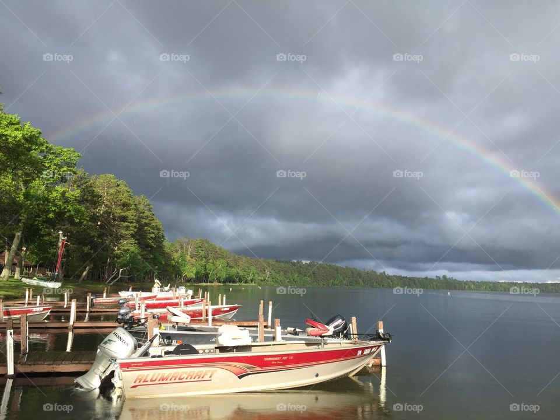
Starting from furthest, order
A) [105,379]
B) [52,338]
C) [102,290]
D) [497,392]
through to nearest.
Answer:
1. [102,290]
2. [52,338]
3. [497,392]
4. [105,379]

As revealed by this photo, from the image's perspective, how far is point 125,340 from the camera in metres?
14.2

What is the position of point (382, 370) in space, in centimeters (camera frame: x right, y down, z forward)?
(518, 806, 2067)

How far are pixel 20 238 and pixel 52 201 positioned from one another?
18.4ft

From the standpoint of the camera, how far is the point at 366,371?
2014 cm

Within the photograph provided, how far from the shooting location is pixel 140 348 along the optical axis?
47.2ft

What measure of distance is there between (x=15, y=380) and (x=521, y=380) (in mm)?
23825

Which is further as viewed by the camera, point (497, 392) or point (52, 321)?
point (52, 321)

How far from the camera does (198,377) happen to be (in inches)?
552

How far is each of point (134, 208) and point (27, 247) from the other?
2115 cm

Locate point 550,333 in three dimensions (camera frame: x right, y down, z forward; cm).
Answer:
(3078, 1408, 4666)

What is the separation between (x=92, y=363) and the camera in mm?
16062

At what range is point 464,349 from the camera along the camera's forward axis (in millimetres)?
32281

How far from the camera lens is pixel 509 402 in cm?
1716

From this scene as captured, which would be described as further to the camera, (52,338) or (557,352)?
(557,352)

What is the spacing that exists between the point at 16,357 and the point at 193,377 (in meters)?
8.84

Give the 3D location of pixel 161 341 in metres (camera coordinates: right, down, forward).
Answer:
(-4.73, 5.27, 16.45)

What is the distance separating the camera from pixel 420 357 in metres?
26.5

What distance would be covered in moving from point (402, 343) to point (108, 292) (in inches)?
1743

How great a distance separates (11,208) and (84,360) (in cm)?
3442

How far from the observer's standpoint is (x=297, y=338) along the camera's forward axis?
18750 millimetres

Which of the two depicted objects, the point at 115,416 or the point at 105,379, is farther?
the point at 105,379

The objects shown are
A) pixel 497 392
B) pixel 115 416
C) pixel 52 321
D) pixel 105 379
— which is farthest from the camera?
pixel 52 321
